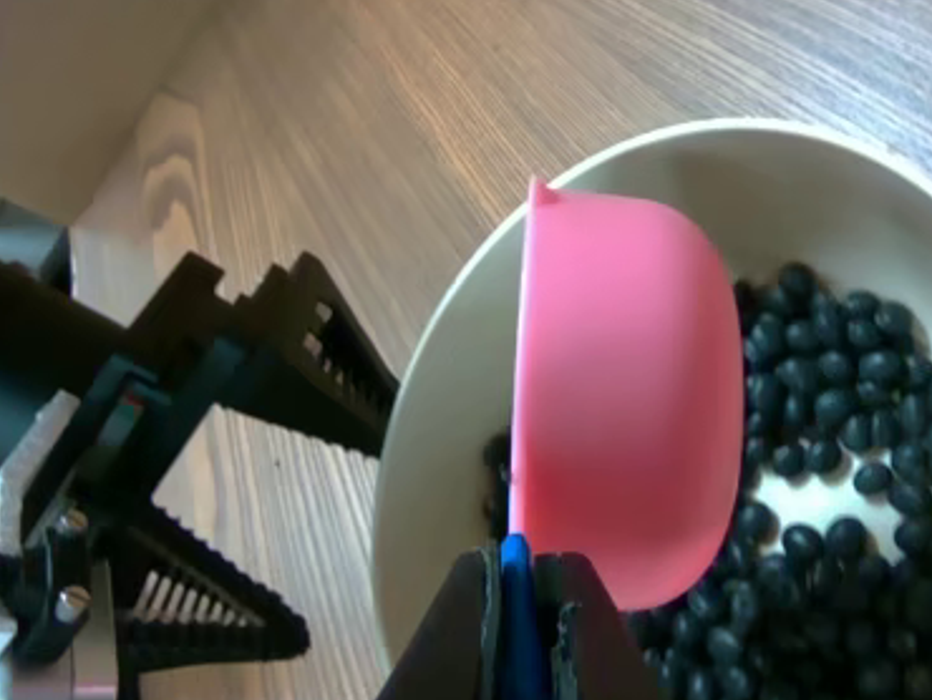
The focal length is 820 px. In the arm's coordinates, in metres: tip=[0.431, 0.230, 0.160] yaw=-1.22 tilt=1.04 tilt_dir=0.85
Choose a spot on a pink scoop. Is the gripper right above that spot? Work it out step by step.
Pink scoop: pixel (625, 396)
Going straight down, the gripper lands at: (866, 629)
Gap right in the image ≈ 0.000 m
Gap up in the image ≈ 0.029 m
Image right, in the arm's axes = (cos(yaw), sin(yaw)) = (cos(-1.22), sin(-1.22)) = (0.344, -0.939)
Image up, in the arm's axes = (-sin(yaw), cos(yaw)) = (0.939, 0.344)
Move = gap right × image right + gap up × image up = 0.000 × (0.344, -0.939) + 0.029 × (0.939, 0.344) = (0.027, 0.010) m
Goal = tip + move = (0.431, 0.230) + (0.027, 0.010) = (0.458, 0.240) m
Length of the move = √(0.027² + 0.010²) = 0.029 m
Lined up (within 0.02 m)? 0.029 ≥ 0.02, so no
